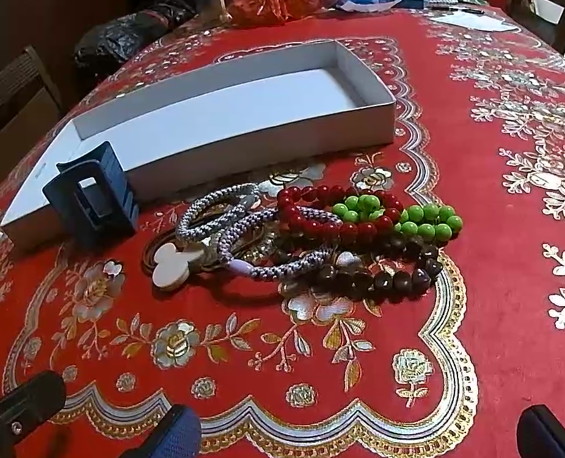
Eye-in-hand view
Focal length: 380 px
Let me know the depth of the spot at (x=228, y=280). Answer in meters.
About 0.203 m.
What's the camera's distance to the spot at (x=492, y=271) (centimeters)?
It's roughly 17.1 cm from the lens.
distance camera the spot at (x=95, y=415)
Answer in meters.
Roughly 0.158 m.
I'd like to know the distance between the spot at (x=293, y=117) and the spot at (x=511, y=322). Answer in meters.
About 0.251 m apart.
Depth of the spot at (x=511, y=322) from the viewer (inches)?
The depth is 5.8 in.
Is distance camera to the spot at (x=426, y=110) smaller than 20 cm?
No
